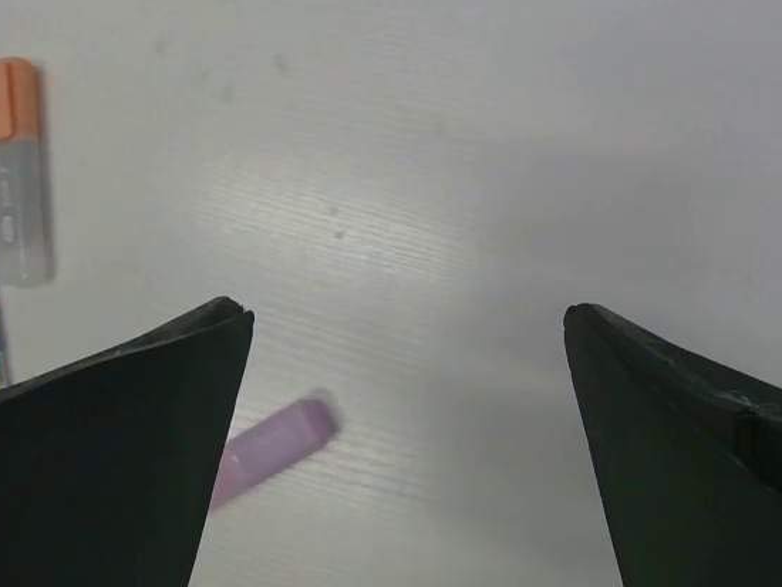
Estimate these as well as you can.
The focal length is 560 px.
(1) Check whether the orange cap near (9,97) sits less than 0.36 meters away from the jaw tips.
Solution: Yes.
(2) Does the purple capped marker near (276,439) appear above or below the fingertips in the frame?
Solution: The purple capped marker near (276,439) appears below the fingertips in the frame.
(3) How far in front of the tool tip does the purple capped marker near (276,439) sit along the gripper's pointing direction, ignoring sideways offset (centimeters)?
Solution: Approximately 1 centimeter.
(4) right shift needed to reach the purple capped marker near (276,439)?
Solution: No.
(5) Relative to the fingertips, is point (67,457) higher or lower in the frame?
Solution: In the frame, point (67,457) appears lower than the fingertips.
